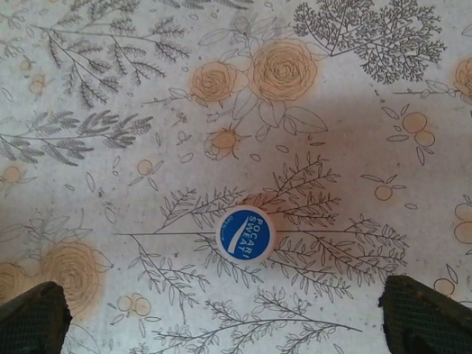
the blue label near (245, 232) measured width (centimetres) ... 2.4
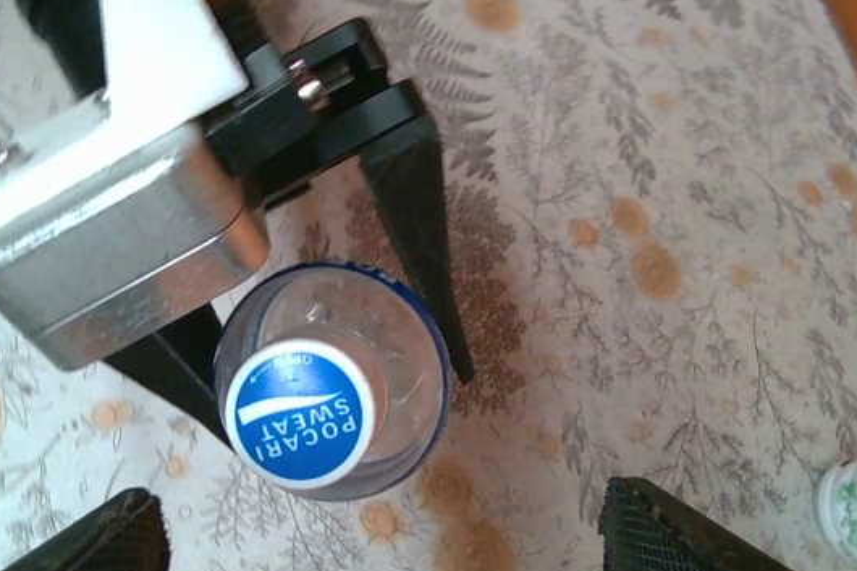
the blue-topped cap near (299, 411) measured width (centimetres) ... 2.7
